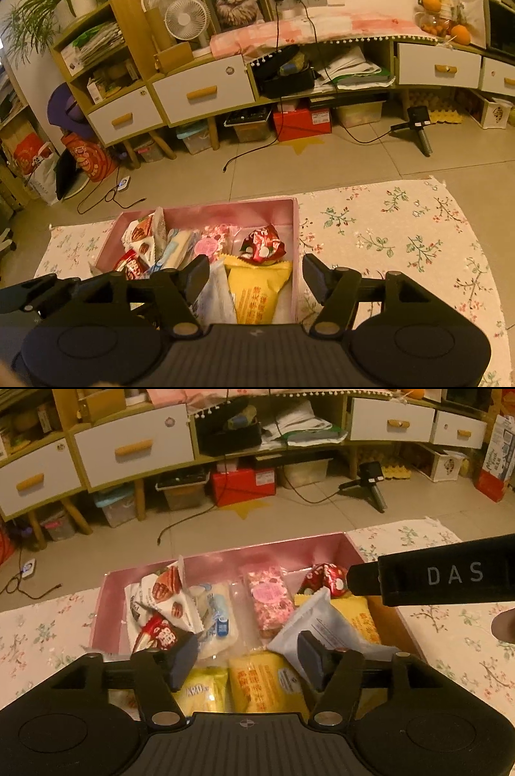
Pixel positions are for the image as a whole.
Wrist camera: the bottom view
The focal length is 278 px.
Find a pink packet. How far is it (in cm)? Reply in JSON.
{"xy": [270, 601], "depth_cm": 23.1}
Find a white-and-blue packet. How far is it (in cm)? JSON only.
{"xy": [216, 619], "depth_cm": 20.7}
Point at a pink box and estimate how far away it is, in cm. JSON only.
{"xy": [233, 555], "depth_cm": 27.0}
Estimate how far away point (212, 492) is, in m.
1.002
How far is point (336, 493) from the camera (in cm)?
100.9
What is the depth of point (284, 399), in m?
0.854
